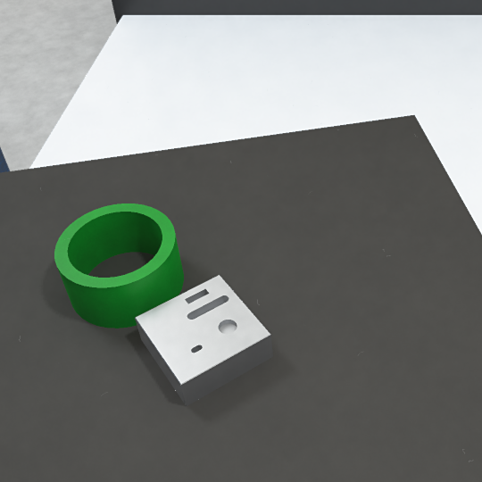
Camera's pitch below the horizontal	44 degrees
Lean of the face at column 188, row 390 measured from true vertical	0 degrees
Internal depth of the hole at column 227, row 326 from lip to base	0.5 centimeters
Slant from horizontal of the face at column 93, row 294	90 degrees
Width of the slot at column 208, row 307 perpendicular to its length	0.7 centimeters
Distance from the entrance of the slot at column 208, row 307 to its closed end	0.8 centimeters
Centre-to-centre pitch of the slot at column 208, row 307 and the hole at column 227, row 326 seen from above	2.5 centimeters
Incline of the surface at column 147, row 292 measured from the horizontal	90 degrees
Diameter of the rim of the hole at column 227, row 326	1.4 centimeters
